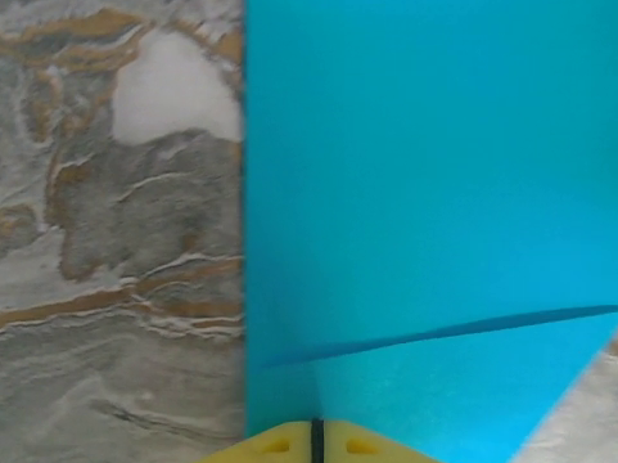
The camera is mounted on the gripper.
The depth of the spot at pixel (208,245) is 8.8 centimeters.
The spot at pixel (592,229) appears at a camera distance of 11.5 centimeters.
Of the two, the spot at pixel (36,169) and the spot at pixel (396,229), the farther is the spot at pixel (396,229).
Going straight from the spot at pixel (396,229) to the spot at pixel (266,356) covers 3.5 centimeters.
From where the picture was taken, the spot at pixel (260,52) is about 8.7 centimeters away.
